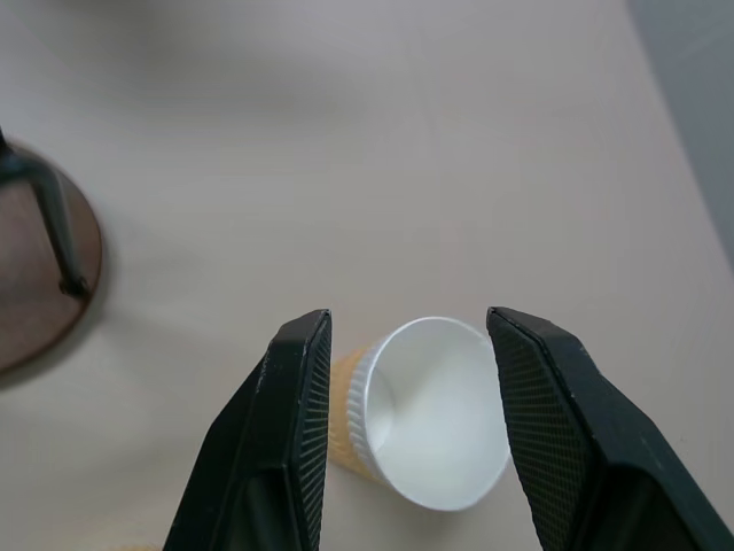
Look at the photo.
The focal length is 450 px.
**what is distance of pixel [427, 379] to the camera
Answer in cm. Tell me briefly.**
Somewhere near 23.4 cm.

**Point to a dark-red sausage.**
I can't tell, because I don't see any dark-red sausage.

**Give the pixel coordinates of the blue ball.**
I can't answer that: there isn't a blue ball in the photo.

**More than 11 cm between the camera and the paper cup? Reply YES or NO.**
YES

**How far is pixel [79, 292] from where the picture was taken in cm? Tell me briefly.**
Looks like 20.0 cm.

